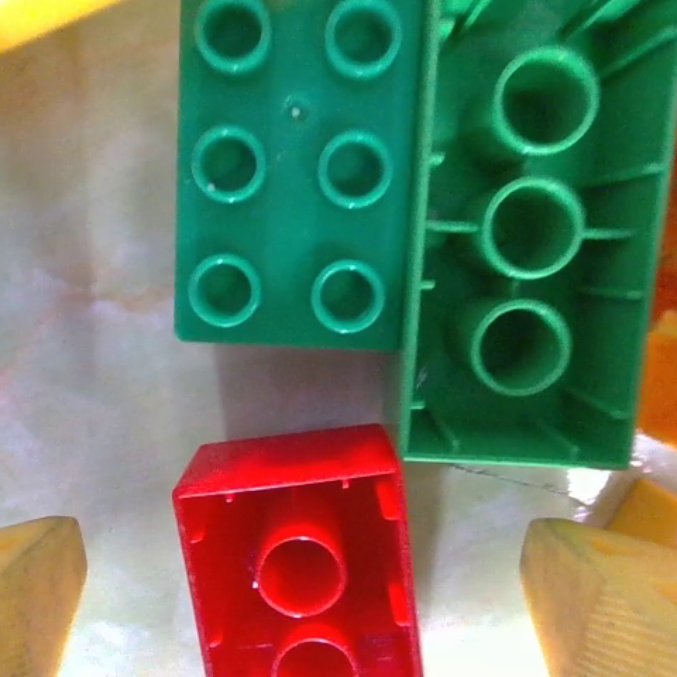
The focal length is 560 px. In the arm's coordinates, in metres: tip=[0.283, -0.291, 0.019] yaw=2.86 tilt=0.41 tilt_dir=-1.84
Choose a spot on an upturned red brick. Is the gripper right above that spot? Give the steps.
Upturned red brick: at (302, 564)
Spot straight below the gripper: (301, 511)
Gap right in the image ≈ 0.000 m
Gap up in the image ≈ -0.005 m
Image right, in the arm's axes = (cos(yaw), sin(yaw)) = (cos(2.86), sin(2.86)) = (-0.961, 0.278)
Image up, in the arm's axes = (-sin(yaw), cos(yaw)) = (-0.278, -0.961)
Move = gap right × image right + gap up × image up = 0.000 × (-0.961, 0.278) + (-0.005) × (-0.278, -0.961) = (0.001, 0.005) m
Goal = tip + move = (0.283, -0.291) + (0.001, 0.005) = (0.284, -0.286) m
Length of the move = √(0.001² + 0.005²) = 0.005 m
Lined up (within 0.02 m)? 0.005 < 0.02, so yes
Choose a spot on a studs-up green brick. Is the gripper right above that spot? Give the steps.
Studs-up green brick: at (295, 169)
Spot straight below the gripper: (301, 511)
Gap right in the image ≈ -0.001 m
Gap up in the image ≈ 0.054 m
Image right, in the arm's axes = (cos(yaw), sin(yaw)) = (cos(2.86), sin(2.86)) = (-0.961, 0.278)
Image up, in the arm's axes = (-sin(yaw), cos(yaw)) = (-0.278, -0.961)
Move = gap right × image right + gap up × image up = -0.001 × (-0.961, 0.278) + 0.054 × (-0.278, -0.961) = (-0.014, -0.052) m
Goal = tip + move = (0.283, -0.291) + (-0.014, -0.052) = (0.269, -0.343) m
Length of the move = √((-0.014)² + (-0.052)²) = 0.054 m
Lined up (within 0.02 m)? 0.054 ≥ 0.02, so no
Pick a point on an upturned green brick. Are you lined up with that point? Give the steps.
Upturned green brick: at (535, 240)
Spot straight below the gripper: (301, 511)
Gap right in the image ≈ 0.033 m
Gap up in the image ≈ 0.045 m
Image right, in the arm's axes = (cos(yaw), sin(yaw)) = (cos(2.86), sin(2.86)) = (-0.961, 0.278)
Image up, in the arm's axes = (-sin(yaw), cos(yaw)) = (-0.278, -0.961)
Move = gap right × image right + gap up × image up = 0.033 × (-0.961, 0.278) + 0.045 × (-0.278, -0.961) = (-0.044, -0.034) m
Goal = tip + move = (0.283, -0.291) + (-0.044, -0.034) = (0.239, -0.325) m
Length of the move = √((-0.044)² + (-0.034)²) = 0.056 m
Lined up (within 0.02 m)? 0.056 ≥ 0.02, so no
